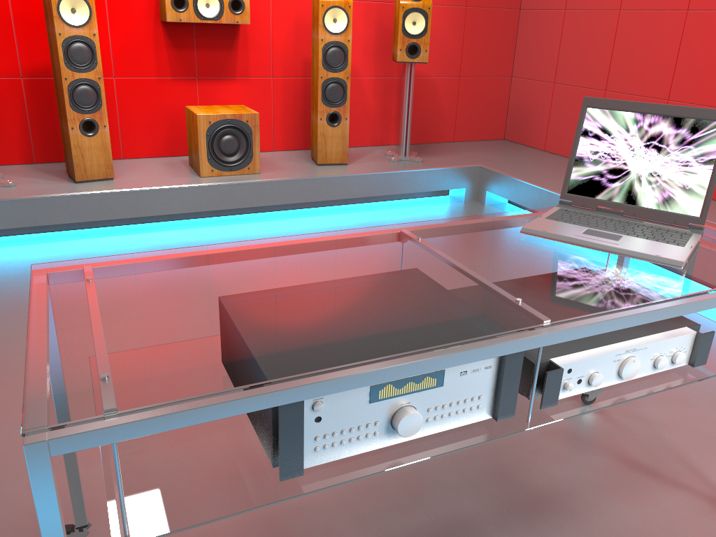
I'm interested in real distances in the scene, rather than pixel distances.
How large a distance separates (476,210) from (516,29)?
1.74 meters

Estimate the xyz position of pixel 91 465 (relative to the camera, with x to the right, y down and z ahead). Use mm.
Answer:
(-713, 528, 1662)

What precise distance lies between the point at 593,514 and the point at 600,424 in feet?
1.36

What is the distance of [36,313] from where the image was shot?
97 cm

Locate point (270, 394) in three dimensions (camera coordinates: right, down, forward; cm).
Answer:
(-11, 17, 82)

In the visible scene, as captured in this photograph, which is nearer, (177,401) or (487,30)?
(177,401)

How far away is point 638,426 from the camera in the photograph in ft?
6.28

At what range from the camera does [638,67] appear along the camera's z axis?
3892 mm

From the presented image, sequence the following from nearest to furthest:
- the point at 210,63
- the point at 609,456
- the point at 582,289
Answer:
the point at 582,289 < the point at 609,456 < the point at 210,63

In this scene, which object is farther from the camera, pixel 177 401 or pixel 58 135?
pixel 58 135

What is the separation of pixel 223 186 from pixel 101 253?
2.48 feet

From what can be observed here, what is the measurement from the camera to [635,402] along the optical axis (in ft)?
6.69

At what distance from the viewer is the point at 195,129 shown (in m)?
3.55

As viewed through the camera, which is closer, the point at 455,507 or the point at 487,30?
the point at 455,507

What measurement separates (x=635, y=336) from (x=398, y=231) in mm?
539

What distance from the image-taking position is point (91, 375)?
2.66 ft

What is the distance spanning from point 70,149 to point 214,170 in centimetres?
76

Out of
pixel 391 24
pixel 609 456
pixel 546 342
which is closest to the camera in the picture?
pixel 546 342

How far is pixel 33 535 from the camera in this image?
4.71 ft

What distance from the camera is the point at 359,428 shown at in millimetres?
960

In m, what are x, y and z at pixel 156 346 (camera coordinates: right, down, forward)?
(-0.29, 0.11, 0.89)

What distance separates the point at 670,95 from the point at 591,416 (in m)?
2.57

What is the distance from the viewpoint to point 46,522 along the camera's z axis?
2.45 ft
